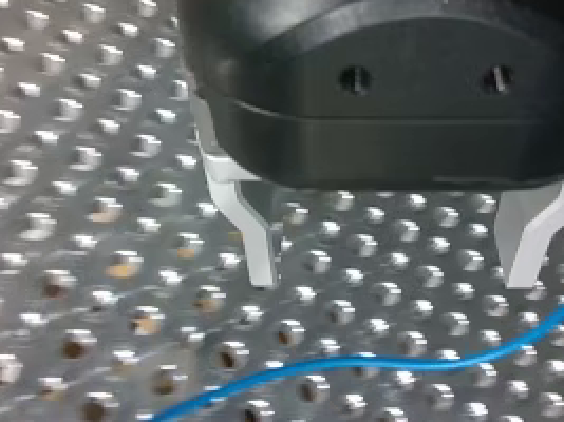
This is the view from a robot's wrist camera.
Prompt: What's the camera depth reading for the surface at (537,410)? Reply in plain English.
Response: The distance between the lens and the surface at (537,410) is 0.218 m.

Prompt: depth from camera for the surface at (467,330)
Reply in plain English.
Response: In camera coordinates, the surface at (467,330) has a depth of 0.226 m.

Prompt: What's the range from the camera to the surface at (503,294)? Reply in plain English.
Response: The surface at (503,294) sits 0.237 m from the camera.

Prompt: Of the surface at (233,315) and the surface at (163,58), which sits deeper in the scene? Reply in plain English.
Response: Between the surface at (233,315) and the surface at (163,58), the one lying at greater depth is the surface at (163,58).

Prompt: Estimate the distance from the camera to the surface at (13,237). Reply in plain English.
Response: From where the picture was taken, the surface at (13,237) is about 0.203 m away.

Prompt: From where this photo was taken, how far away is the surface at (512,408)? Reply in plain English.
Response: In this image, the depth of the surface at (512,408) is roughly 0.216 m.

